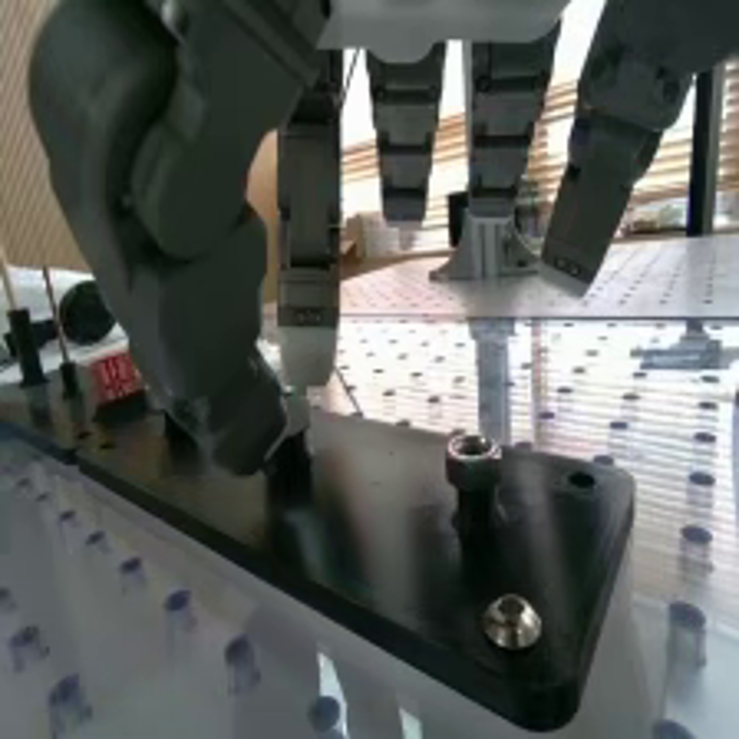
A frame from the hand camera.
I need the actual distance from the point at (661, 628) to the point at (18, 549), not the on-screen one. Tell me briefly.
I'd say 185 millimetres.
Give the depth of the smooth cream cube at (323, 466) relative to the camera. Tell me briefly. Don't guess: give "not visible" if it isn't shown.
not visible
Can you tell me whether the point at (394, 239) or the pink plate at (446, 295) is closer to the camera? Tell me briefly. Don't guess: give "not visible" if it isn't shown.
not visible
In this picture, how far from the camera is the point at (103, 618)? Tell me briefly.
Depth: 113 millimetres.
